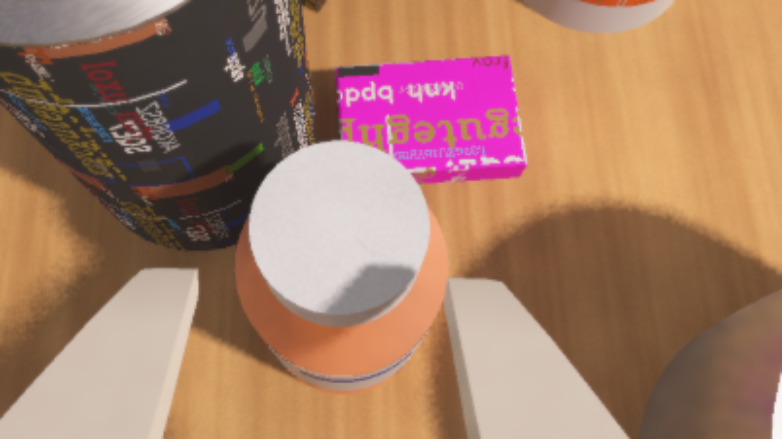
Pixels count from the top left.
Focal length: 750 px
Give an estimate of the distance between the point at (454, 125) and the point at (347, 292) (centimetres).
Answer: 10
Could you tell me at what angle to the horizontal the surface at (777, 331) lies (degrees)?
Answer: 89
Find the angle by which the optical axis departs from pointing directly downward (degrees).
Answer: 17
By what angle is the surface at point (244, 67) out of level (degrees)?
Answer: 90
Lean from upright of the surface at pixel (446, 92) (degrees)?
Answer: 90
